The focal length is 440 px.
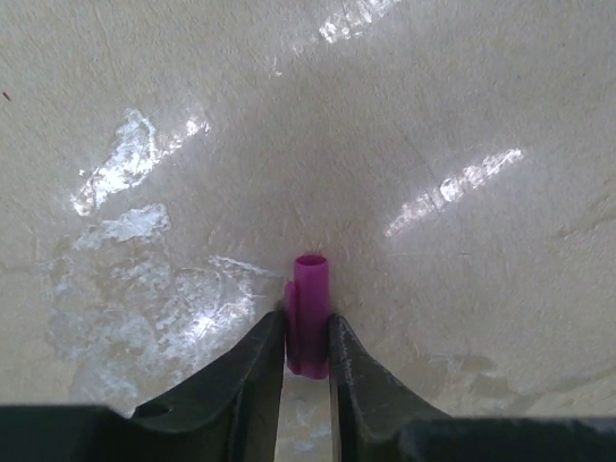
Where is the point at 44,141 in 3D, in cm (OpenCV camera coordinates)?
(-7.9, -2.7, 13.6)

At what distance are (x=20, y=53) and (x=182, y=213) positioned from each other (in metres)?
0.061

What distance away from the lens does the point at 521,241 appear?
136mm

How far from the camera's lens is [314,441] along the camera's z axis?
0.165 m

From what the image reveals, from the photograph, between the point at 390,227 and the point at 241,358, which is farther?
the point at 390,227

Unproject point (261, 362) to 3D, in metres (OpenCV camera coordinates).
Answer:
(-0.010, 0.029, 0.097)

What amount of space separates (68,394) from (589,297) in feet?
0.617

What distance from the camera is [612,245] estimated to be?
13.5 cm

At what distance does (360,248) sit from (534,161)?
5.8 cm

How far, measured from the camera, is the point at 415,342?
150mm

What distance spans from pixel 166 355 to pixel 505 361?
0.120 m

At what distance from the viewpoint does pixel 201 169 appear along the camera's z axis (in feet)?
0.446

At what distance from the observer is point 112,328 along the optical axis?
155 millimetres

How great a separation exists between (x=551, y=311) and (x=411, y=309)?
0.156 ft

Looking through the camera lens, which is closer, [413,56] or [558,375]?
[413,56]

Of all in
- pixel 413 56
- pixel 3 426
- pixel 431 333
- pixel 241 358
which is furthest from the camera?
pixel 431 333

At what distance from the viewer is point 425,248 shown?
139mm

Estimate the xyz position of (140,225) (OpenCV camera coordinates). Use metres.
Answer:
(-0.053, -0.002, 0.143)

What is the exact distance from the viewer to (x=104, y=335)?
6.14 inches

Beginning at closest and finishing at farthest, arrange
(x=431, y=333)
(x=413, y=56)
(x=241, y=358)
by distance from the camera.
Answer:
1. (x=241, y=358)
2. (x=413, y=56)
3. (x=431, y=333)

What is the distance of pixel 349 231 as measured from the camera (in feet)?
0.455

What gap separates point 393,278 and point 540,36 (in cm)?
8.1
